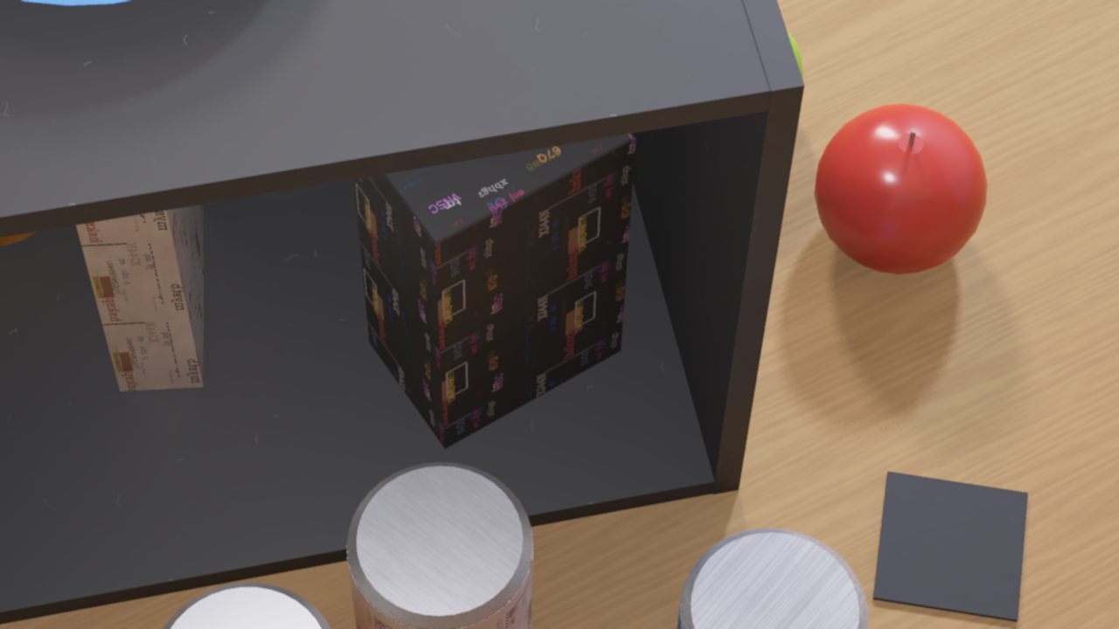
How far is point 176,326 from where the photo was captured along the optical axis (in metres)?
1.118

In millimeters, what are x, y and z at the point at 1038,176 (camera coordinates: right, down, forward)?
(232, -67, 1248)

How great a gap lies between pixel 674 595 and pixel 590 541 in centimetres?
4.5

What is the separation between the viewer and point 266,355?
117.5 centimetres

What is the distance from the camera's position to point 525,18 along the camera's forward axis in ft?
2.982

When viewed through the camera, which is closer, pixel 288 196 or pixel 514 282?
pixel 514 282

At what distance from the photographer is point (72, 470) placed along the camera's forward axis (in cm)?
114.3

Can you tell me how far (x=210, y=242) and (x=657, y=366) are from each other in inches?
8.62

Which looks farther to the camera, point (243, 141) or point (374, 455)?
point (374, 455)

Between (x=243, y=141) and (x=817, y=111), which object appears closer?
(x=243, y=141)

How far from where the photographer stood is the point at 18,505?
1133 millimetres

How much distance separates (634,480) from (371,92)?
1.020ft

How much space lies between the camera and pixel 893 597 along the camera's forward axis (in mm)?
1127

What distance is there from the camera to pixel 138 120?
2.899ft

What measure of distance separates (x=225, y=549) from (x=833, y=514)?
27.0 cm

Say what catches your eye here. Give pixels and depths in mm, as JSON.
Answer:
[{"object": "tile", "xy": [951, 546], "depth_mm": 1140}]

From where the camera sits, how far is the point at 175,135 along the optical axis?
0.880 meters

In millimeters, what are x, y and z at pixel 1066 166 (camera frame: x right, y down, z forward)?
(247, -72, 1251)
